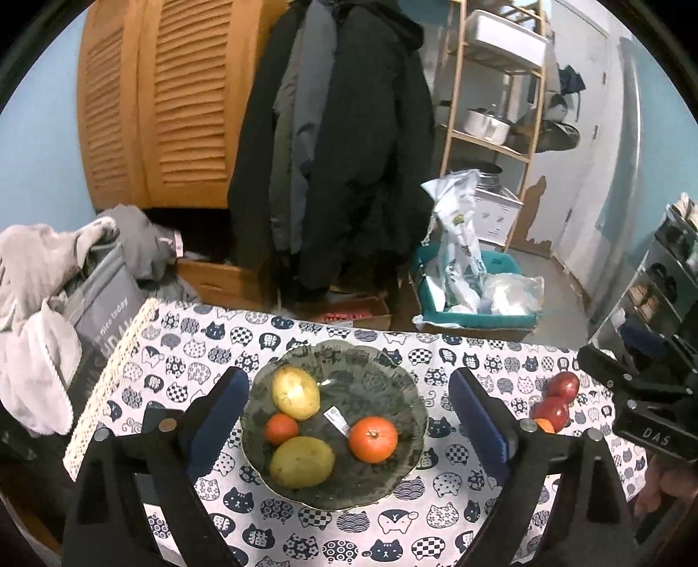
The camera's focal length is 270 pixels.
### Does the camera see the spot at (406, 145) from a shorter distance than the spot at (552, 205)? (yes/no)
yes

### Does the camera see the spot at (350, 356) from a shorter distance than the spot at (357, 203)? (yes/no)
yes

### Does the camera see the spot at (182, 331) from a shorter distance than the spot at (355, 283)? (yes/no)
yes

### Does the camera see the bowl at (393, 384) from a shorter distance than the spot at (343, 219)? (yes/no)
yes

